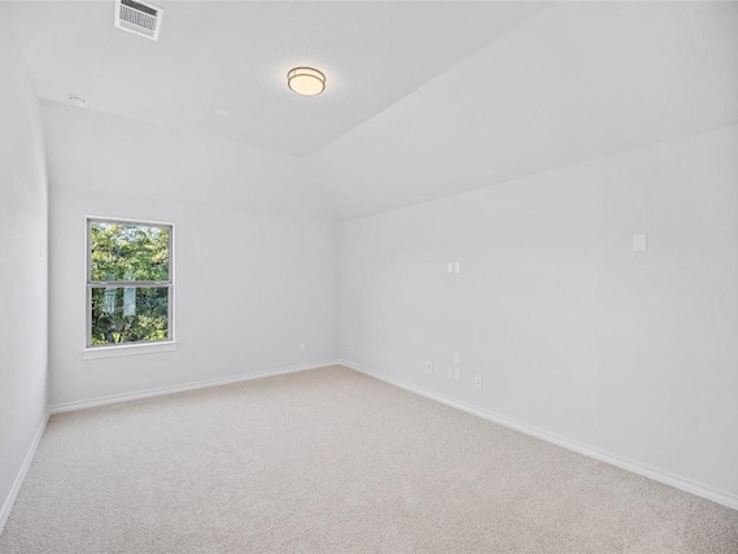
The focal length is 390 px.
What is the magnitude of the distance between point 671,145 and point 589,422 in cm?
210

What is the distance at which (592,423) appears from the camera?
309 centimetres

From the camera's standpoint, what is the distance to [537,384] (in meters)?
3.48

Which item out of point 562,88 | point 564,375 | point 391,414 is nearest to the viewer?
point 562,88

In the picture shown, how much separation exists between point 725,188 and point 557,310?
53.6 inches

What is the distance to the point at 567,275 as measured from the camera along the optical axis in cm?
327

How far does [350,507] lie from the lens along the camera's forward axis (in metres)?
2.35

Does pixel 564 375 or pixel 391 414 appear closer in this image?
pixel 564 375

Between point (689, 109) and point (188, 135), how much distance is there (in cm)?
414

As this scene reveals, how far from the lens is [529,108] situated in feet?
9.50

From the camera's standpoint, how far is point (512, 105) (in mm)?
2923

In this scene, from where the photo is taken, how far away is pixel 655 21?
208cm

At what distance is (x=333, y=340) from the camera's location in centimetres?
614

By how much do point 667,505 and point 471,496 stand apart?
46.2 inches

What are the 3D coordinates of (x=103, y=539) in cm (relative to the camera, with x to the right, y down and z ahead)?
(-141, 139, 205)

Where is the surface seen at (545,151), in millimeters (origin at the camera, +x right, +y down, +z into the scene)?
(1431, -1022, 3206)

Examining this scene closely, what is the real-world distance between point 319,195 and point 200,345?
99.4 inches

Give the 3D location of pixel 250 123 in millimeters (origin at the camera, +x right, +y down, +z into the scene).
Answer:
(-1089, -1409, 3593)

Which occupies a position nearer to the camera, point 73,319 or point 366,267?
point 73,319

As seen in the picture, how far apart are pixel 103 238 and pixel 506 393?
4623 millimetres

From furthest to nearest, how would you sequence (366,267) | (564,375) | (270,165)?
(366,267) → (270,165) → (564,375)

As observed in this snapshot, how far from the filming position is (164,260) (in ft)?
15.6

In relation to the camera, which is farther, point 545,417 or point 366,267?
point 366,267
